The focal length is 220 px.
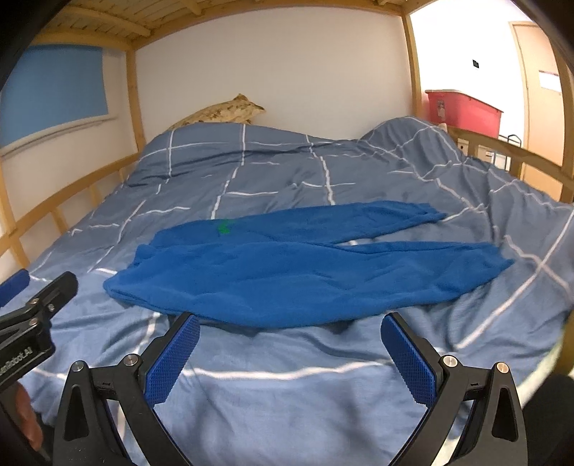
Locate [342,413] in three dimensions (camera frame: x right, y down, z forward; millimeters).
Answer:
(41, 128, 132)

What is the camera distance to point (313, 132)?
1.202 m

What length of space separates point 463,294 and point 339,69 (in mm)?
1382

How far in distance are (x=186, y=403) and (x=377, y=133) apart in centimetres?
128.5

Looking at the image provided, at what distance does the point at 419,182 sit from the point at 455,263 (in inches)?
16.30

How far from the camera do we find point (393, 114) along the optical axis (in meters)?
1.124

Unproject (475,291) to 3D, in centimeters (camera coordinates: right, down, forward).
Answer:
(22.0, 5.3, 19.1)

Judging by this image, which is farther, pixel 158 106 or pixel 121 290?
pixel 158 106

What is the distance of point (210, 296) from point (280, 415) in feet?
0.529

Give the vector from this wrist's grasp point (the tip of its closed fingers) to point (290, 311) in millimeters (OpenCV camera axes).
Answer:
(-1, 33, 102)

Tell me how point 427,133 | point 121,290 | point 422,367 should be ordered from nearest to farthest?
point 422,367 → point 121,290 → point 427,133

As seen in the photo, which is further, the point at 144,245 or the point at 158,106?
the point at 158,106

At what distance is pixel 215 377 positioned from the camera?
164 mm

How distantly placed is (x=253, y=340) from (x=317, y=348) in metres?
0.065

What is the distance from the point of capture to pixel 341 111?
1.133m

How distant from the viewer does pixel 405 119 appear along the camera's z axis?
0.942 meters

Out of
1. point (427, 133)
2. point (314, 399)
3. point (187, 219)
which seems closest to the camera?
point (314, 399)

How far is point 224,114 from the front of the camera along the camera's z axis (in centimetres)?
86.9

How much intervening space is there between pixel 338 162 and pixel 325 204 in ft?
1.031

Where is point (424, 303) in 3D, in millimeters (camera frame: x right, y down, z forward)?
(145, 61, 203)

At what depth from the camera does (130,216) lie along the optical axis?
0.567 meters

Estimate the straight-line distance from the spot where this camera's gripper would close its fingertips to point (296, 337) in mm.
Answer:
95

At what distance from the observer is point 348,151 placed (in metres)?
0.917

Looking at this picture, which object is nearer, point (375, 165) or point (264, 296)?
point (264, 296)

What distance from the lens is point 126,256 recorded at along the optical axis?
0.394 metres

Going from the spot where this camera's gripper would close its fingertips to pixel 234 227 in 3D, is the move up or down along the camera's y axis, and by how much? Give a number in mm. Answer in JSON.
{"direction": "up", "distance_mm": 76}

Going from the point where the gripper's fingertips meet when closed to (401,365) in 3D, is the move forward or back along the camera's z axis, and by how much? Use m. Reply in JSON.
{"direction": "back", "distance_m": 0.050}
